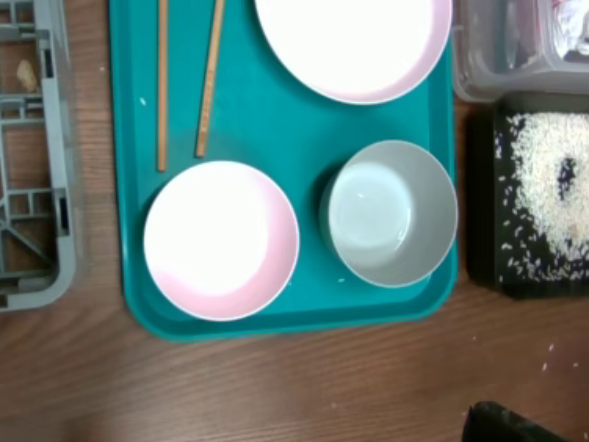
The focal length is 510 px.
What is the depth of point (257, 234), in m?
0.414
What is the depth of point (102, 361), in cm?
41.3
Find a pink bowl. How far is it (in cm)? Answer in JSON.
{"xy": [221, 237], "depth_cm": 41.2}
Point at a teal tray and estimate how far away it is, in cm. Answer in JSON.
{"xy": [284, 130], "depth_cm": 44.0}
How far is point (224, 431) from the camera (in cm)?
43.9
